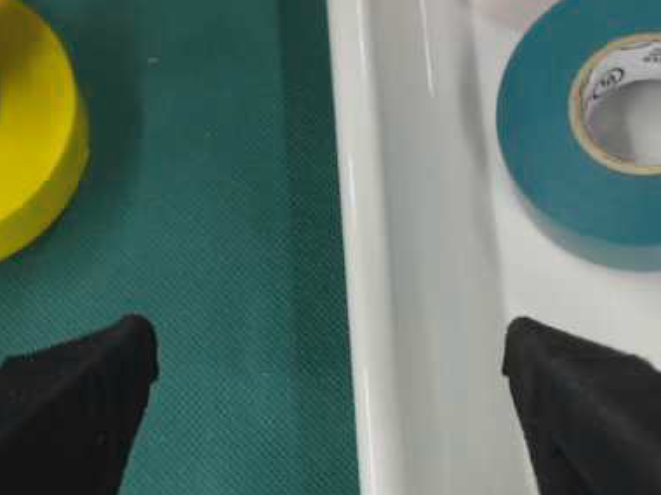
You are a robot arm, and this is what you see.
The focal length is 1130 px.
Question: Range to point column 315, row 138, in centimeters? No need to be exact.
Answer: approximately 30 cm

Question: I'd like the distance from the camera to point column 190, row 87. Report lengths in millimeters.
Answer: approximately 306 mm

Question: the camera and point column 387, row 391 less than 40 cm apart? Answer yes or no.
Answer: yes

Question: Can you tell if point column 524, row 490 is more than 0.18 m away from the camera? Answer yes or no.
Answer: yes

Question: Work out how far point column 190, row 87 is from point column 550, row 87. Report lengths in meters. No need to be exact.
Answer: approximately 0.10 m

